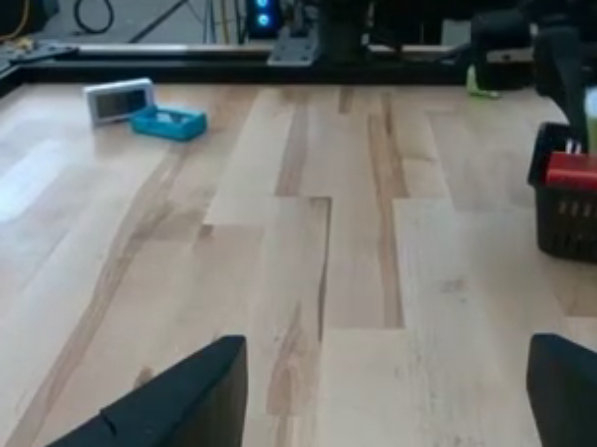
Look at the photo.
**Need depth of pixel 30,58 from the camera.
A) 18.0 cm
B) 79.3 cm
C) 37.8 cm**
B

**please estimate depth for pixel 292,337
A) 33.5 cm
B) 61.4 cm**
A

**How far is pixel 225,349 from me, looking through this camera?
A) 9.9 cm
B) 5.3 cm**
A

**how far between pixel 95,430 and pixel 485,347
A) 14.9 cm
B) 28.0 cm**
B

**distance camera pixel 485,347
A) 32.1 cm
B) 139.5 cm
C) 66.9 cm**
A

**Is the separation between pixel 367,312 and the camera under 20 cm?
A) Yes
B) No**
B

